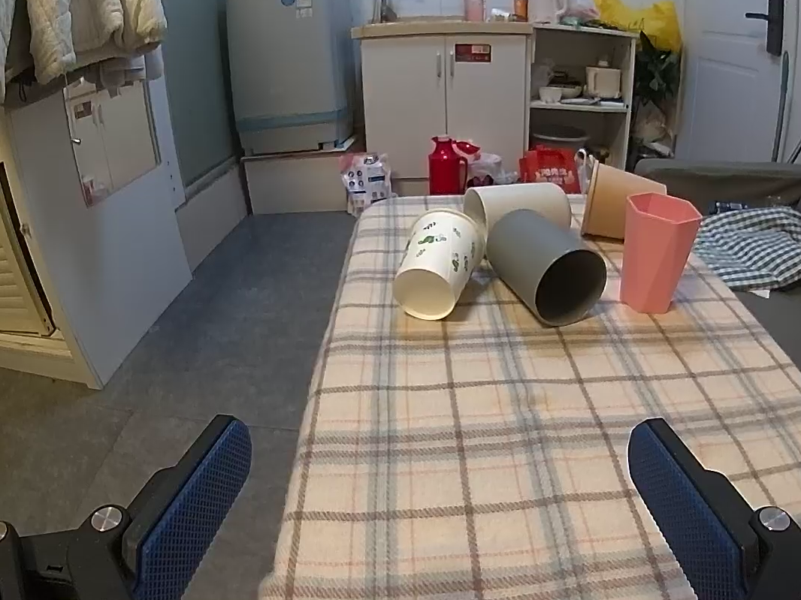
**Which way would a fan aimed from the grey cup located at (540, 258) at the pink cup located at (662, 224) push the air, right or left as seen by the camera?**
right

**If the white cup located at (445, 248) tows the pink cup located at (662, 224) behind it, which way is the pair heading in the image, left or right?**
left

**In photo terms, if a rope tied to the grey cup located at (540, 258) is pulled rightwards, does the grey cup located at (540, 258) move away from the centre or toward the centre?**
away from the centre

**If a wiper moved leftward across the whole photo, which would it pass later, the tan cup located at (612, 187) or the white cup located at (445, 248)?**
the white cup

